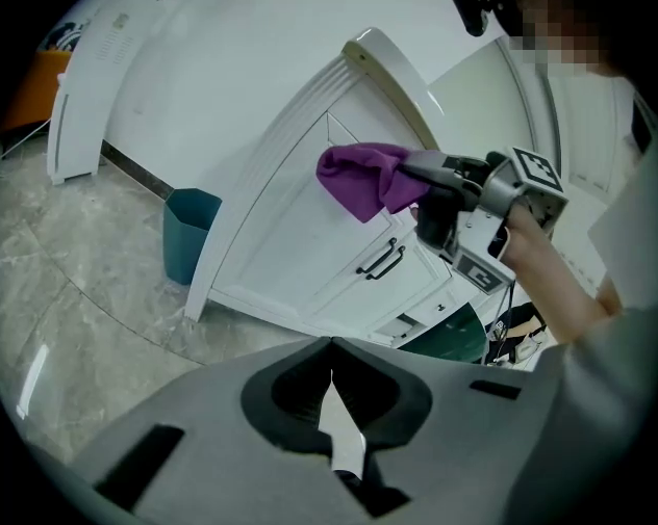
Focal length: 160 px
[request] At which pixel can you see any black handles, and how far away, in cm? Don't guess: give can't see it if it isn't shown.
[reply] (380, 261), 35.2 cm
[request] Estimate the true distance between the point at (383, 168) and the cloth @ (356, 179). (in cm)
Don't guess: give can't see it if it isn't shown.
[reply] 3.7 cm
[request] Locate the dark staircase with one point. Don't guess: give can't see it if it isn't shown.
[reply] can't see it
